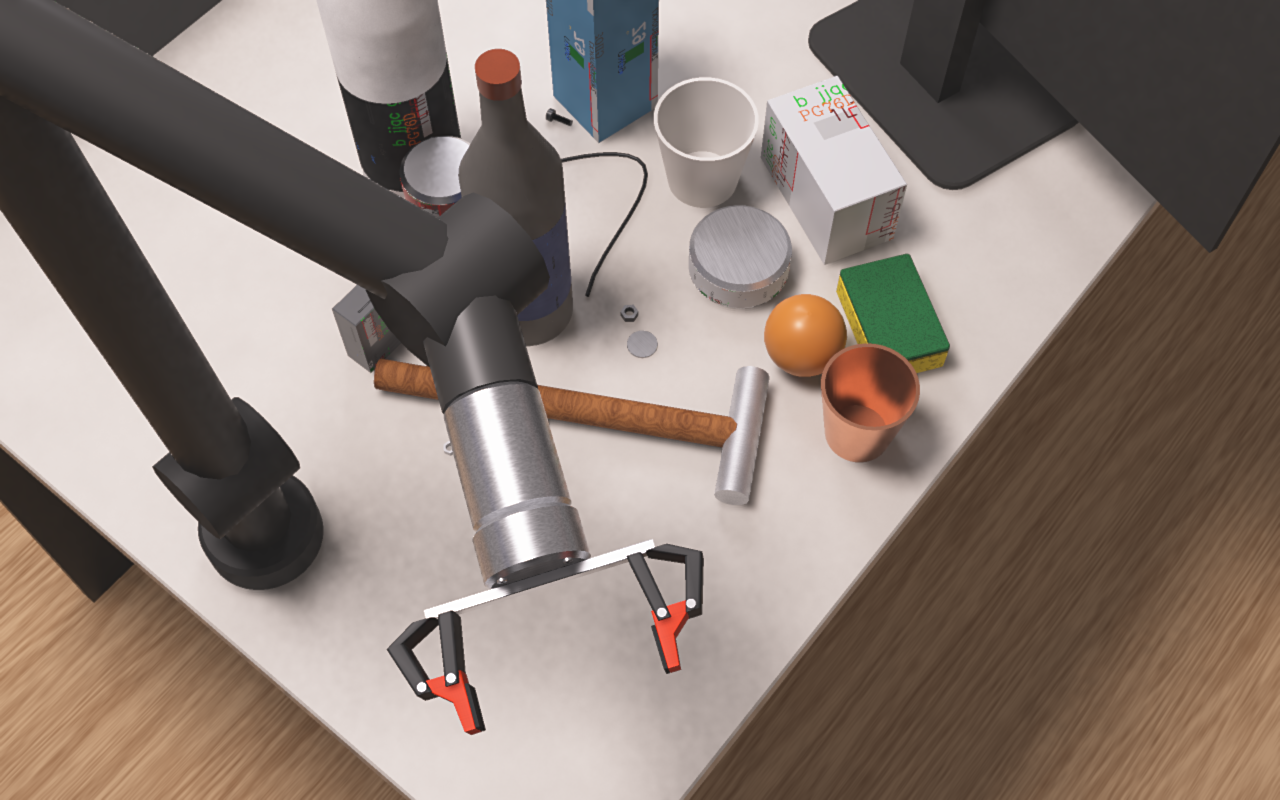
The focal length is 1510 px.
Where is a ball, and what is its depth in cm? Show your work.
Location: (804, 334)
Edge pixels: (776, 364), (831, 304)
Size in pixels = sqrt((831 - 776)^2 + (364 - 304)^2) = 81 px
Real size ≈ 6.4 cm
Depth = focal length * real size / size in pixels = 1510 * 6.4 / 81 = 119.3 cm
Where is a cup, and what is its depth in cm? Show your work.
Location: (866, 400)
Edge pixels: (828, 444), (895, 352)
Size in pixels = sqrt((895 - 828)^2 + (444 - 352)^2) = 114 px
Real size ≈ 8.8 cm
Depth = focal length * real size / size in pixels = 1510 * 8.8 / 114 = 116.6 cm
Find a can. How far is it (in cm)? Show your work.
Location: (739, 256)
Edge pixels: (689, 252), (790, 261)
Size in pixels = sqrt((790 - 689)^2 + (261 - 252)^2) = 101 px
Real size ≈ 8.3 cm
Depth = focal length * real size / size in pixels = 1510 * 8.3 / 101 = 124.1 cm
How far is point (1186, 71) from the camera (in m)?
1.09
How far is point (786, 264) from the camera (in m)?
1.24
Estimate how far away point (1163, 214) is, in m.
2.13
